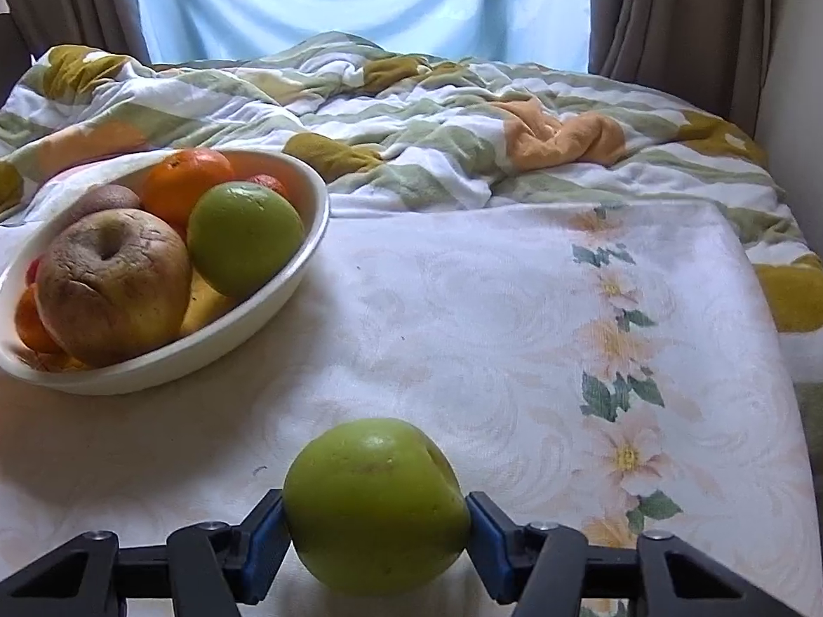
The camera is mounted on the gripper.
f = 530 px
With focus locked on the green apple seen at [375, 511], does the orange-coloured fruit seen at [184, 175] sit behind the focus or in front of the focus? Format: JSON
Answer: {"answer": "behind the focus"}
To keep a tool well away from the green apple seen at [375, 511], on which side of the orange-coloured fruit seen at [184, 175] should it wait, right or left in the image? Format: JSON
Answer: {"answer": "left"}
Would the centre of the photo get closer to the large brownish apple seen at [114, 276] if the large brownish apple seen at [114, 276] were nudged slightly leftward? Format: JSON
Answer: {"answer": "no"}
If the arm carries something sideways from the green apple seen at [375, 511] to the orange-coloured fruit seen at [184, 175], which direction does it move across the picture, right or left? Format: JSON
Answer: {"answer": "left"}
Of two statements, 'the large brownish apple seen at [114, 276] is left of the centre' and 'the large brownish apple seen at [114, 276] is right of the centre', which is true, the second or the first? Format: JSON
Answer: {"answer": "the first"}
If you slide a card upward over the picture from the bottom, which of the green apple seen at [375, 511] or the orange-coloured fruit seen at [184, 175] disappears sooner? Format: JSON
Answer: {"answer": "the green apple"}
